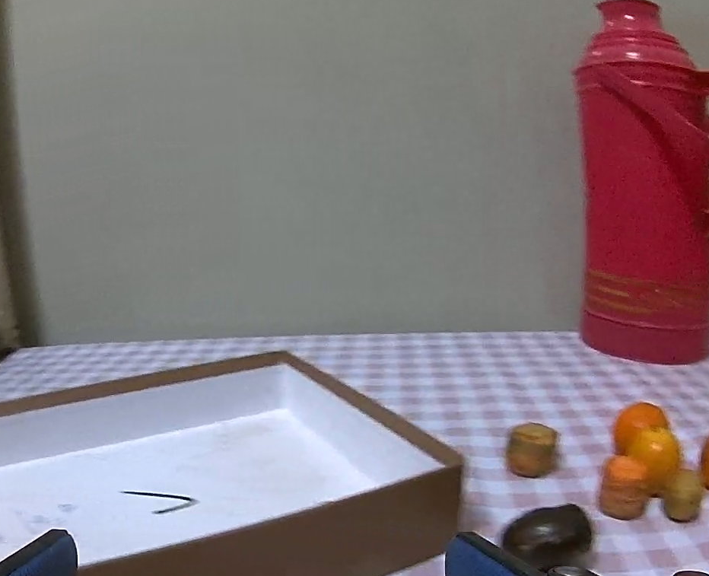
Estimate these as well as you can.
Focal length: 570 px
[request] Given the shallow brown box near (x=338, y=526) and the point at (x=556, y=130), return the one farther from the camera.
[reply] The point at (x=556, y=130).
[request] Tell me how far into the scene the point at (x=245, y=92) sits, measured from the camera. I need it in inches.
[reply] 25 inches.
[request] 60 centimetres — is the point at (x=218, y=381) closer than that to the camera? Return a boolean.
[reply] True
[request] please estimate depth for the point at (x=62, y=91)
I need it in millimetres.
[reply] 646 millimetres.
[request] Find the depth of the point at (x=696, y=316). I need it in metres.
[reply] 0.49 metres.
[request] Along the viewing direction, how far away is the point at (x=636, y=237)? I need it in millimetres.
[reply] 497 millimetres.
